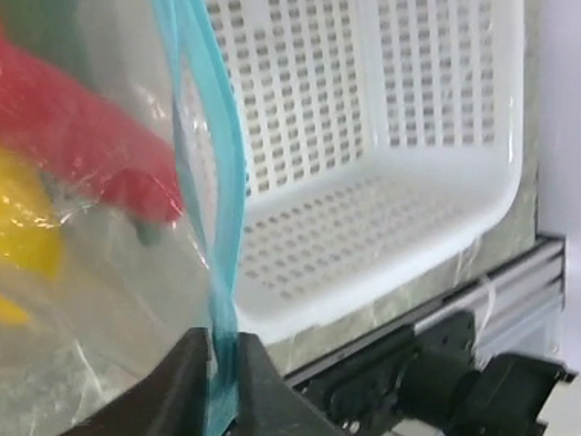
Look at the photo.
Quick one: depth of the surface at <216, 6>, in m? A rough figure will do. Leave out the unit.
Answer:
0.37
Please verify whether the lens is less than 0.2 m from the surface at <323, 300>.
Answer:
nope
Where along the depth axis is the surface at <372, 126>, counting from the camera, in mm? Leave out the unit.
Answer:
470
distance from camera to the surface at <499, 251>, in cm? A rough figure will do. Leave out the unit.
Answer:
63
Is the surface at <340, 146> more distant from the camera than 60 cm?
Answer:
nope
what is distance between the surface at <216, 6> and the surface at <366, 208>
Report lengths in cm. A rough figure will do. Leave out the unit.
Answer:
16
